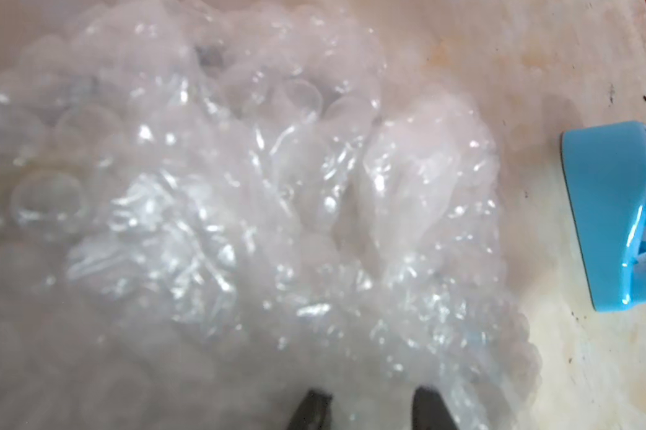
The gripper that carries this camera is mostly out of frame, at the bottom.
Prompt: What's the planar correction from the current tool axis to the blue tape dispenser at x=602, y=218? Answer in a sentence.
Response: The sideways and vertical offset from the gripper's axis to the blue tape dispenser at x=602, y=218 is 13.4 cm to the right and 3.7 cm down.

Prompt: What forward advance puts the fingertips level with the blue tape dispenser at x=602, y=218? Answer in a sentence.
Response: The forward offset of the blue tape dispenser at x=602, y=218 from the gripper's fingertips along the approach axis is 13.5 cm.

